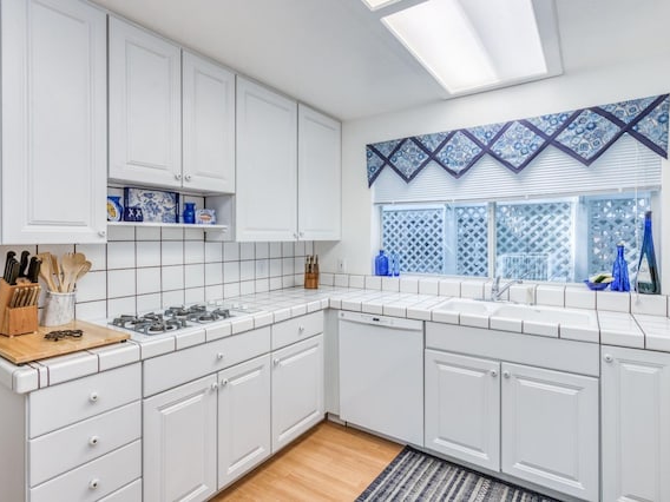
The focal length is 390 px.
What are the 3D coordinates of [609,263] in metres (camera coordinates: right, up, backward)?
(1.65, -0.08, -2.33)

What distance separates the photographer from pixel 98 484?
1.39m

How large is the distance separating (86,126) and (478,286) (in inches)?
93.5

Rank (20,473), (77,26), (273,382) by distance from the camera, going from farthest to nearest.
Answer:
(273,382) → (77,26) → (20,473)

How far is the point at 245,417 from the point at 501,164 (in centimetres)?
219

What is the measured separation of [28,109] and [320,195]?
1880 mm

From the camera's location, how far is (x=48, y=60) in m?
1.50

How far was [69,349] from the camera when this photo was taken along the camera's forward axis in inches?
53.6

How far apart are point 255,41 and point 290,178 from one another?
0.94 m

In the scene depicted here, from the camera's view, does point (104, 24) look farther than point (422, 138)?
No

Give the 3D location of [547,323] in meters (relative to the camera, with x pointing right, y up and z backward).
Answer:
(1.04, -0.36, -1.90)

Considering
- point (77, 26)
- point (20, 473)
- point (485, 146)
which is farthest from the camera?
point (485, 146)

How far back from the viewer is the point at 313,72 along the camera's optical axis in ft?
7.61

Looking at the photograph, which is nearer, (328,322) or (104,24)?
(104,24)

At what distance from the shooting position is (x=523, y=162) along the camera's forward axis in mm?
2449

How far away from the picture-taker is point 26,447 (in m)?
1.22

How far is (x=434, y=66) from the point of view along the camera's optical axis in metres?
2.27

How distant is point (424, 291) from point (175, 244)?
1711 mm

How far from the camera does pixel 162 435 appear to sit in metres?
1.61

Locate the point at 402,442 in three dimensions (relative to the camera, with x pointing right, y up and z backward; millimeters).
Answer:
(419, -1185, -2387)

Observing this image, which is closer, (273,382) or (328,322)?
(273,382)

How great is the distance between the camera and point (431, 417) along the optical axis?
2.23 m

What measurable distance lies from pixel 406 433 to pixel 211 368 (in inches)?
49.3
